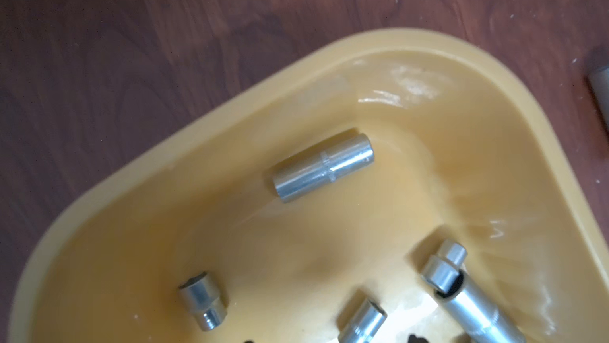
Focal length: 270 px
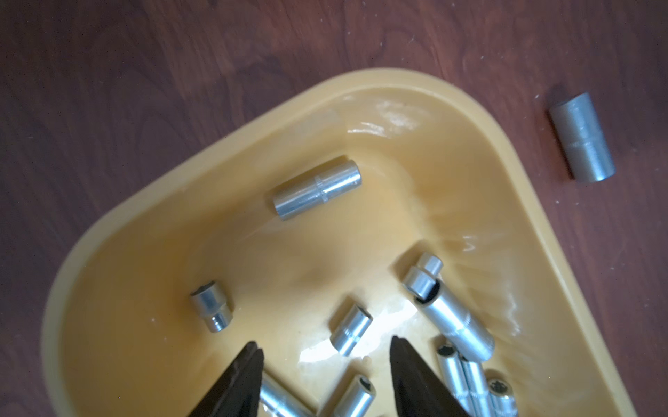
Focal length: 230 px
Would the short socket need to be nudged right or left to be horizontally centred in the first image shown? Right.
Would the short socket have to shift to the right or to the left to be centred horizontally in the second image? Right.
